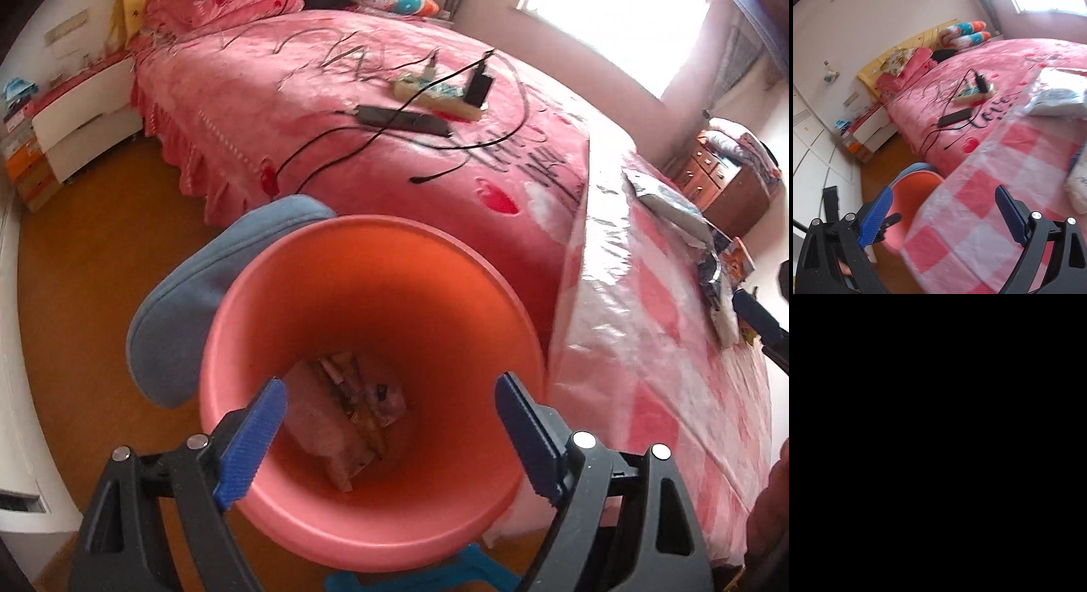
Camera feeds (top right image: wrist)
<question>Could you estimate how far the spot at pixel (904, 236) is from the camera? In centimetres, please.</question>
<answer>Approximately 33.8 centimetres.</answer>
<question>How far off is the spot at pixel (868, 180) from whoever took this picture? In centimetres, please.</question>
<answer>The spot at pixel (868, 180) sits about 145.4 centimetres away.</answer>
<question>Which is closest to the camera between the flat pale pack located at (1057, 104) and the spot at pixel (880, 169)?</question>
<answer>Pretty sure it's the flat pale pack located at (1057, 104).</answer>
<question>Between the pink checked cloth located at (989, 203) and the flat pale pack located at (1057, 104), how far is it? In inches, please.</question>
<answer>About 7.6 inches, straight-line.</answer>
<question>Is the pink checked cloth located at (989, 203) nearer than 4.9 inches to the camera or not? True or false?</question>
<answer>False.</answer>
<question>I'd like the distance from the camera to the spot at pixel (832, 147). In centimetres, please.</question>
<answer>I'd estimate 143.5 centimetres.</answer>
